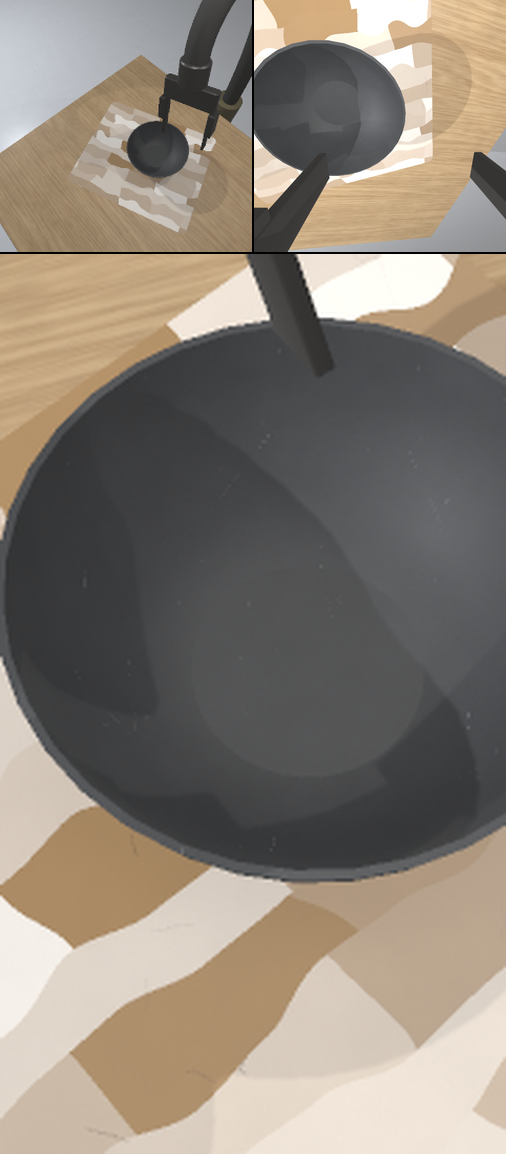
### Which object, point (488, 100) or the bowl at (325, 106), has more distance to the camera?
Point (488, 100).

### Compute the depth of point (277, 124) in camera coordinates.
Approx. 22.5cm.

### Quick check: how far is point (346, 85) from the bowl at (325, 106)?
Approx. 5.1cm.

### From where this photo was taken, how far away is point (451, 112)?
Approx. 30.4cm.

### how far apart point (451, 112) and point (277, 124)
Approx. 29.9cm.

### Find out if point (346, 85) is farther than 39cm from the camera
No.

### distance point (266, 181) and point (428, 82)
Approx. 37.3cm.

